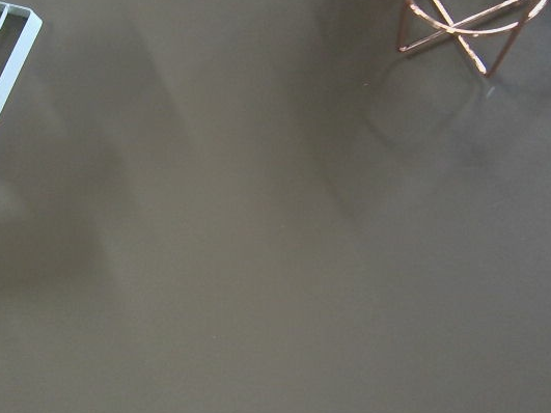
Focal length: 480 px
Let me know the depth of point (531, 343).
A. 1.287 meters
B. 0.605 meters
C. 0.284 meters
C. 0.284 meters
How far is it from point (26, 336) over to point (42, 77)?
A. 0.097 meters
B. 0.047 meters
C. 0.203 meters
C. 0.203 meters
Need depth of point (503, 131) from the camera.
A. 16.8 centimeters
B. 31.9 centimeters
B. 31.9 centimeters
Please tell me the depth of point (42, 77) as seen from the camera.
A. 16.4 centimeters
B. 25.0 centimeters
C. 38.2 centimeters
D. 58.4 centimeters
C. 38.2 centimeters
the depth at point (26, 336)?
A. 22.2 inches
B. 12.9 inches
B. 12.9 inches
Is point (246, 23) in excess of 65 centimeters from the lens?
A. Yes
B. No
B. No
